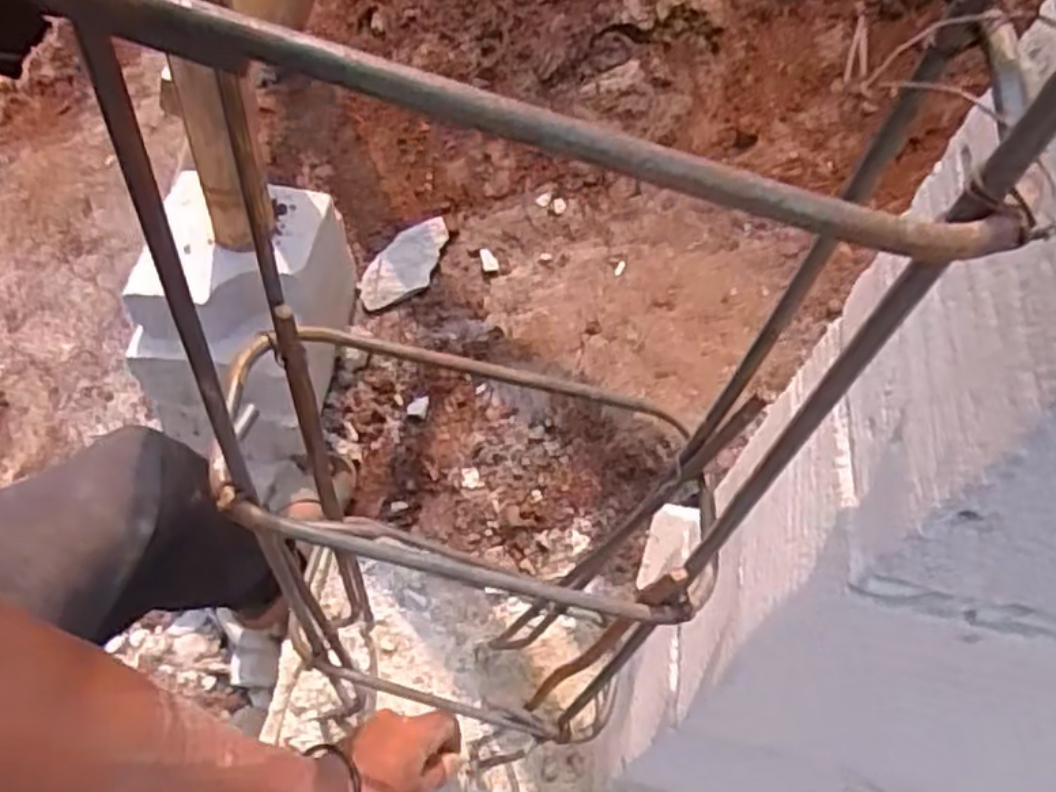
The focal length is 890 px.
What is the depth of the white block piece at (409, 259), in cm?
135.1
